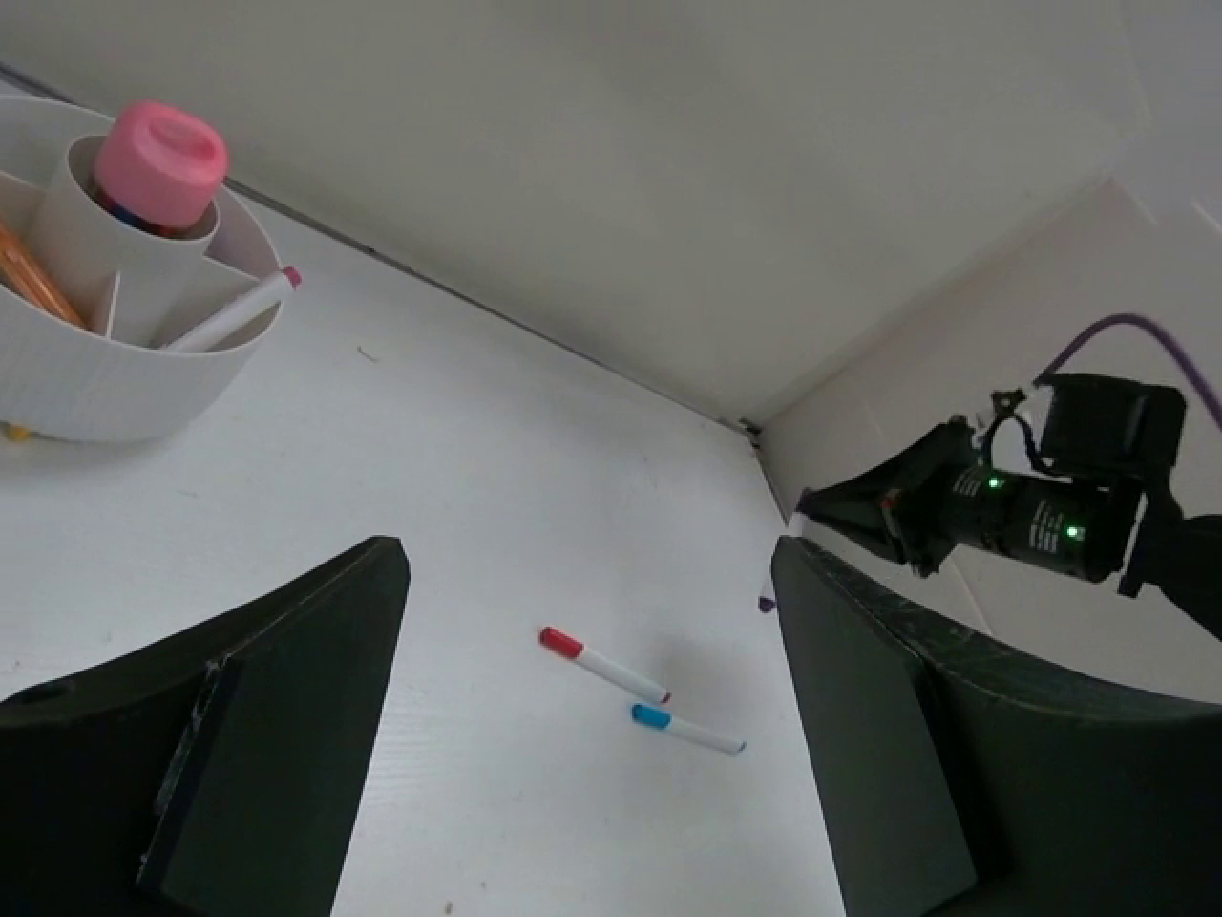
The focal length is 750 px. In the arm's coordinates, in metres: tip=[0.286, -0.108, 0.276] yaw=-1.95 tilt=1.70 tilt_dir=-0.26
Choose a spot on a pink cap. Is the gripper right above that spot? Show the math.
Pink cap: at (163, 163)
Where the gripper would land: (114, 908)
Offset right in the image ≈ -0.136 m (measured in the arm's xy plane; from this camera angle, the point appears right of the landing spot)
Offset up in the image ≈ 0.205 m
Image right, in the arm's axes = (cos(yaw), sin(yaw)) = (cos(-1.95), sin(-1.95)) = (-0.370, -0.929)
Image up, in the arm's axes = (-sin(yaw), cos(yaw)) = (0.929, -0.370)
Move = offset right × image right + offset up × image up = -0.136 × (-0.370, -0.929) + 0.205 × (0.929, -0.370) = (0.241, 0.050) m
Goal = tip + move = (0.286, -0.108) + (0.241, 0.050) = (0.527, -0.058) m
Distance to move = √(0.241² + 0.050²) = 0.246 m
Lined up (within 0.02 m)? 0.246 ≥ 0.02, so no
